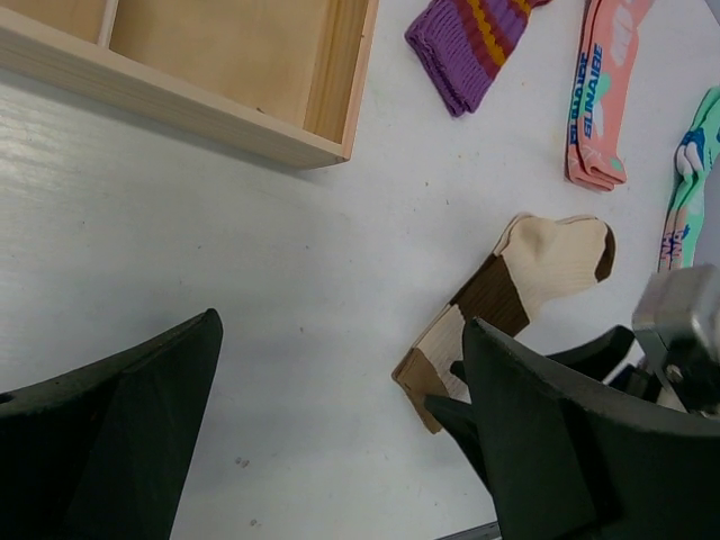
Operator: Quick one: pixel (x=497, y=83) or pixel (x=177, y=305), which is farther out from the camera? Answer in a sentence.
Robot: Given pixel (x=177, y=305) and pixel (x=497, y=83), the farther one from the lens is pixel (x=497, y=83).
Operator: depth from camera for pixel (x=102, y=320)
Answer in a sentence.
Robot: In this image, the depth of pixel (x=102, y=320) is roughly 8.2 inches.
Operator: Which is the more faraway one, pixel (x=604, y=503) or pixel (x=198, y=83)? Answer in a sentence.
Robot: For pixel (x=604, y=503) versus pixel (x=198, y=83), the deeper object is pixel (x=198, y=83).
Operator: Where along the depth axis is pixel (x=699, y=24), counting from the camera? Answer in a sentence.
Robot: Relative to the camera, pixel (x=699, y=24) sits at a depth of 24.4 inches.
